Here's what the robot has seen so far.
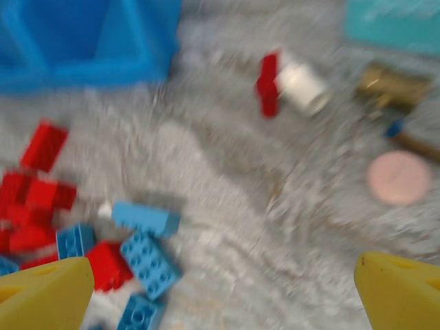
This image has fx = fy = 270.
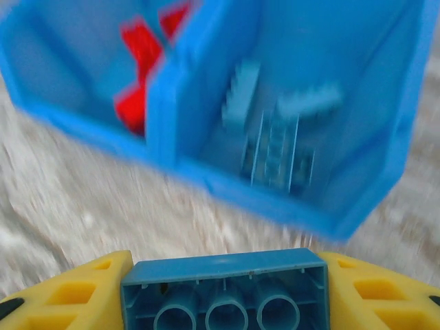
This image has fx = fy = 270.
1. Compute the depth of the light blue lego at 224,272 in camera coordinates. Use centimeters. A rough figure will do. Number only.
8
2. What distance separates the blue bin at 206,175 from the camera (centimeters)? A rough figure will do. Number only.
21
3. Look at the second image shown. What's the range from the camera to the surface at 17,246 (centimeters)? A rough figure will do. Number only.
26
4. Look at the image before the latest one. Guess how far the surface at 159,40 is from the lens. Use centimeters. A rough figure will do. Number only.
31
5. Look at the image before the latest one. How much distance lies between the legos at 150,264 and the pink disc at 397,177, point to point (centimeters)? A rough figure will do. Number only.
24
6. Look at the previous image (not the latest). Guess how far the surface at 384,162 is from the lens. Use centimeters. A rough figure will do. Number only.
24
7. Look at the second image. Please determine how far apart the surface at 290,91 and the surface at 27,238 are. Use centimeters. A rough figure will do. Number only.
31
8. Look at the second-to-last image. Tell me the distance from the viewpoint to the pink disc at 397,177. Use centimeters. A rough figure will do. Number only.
23
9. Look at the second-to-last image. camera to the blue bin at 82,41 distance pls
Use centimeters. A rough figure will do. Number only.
37
